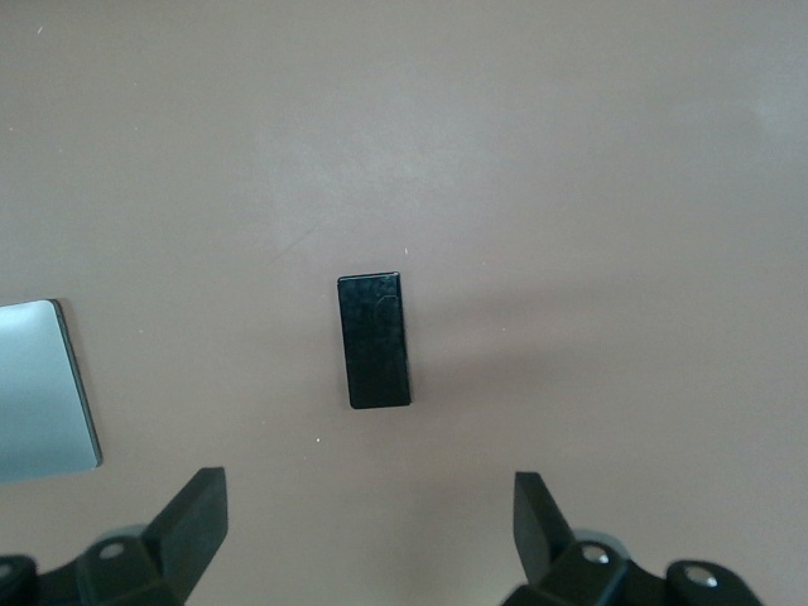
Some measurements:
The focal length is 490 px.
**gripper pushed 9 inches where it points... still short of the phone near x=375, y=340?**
yes

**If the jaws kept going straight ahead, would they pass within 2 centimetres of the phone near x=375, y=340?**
no

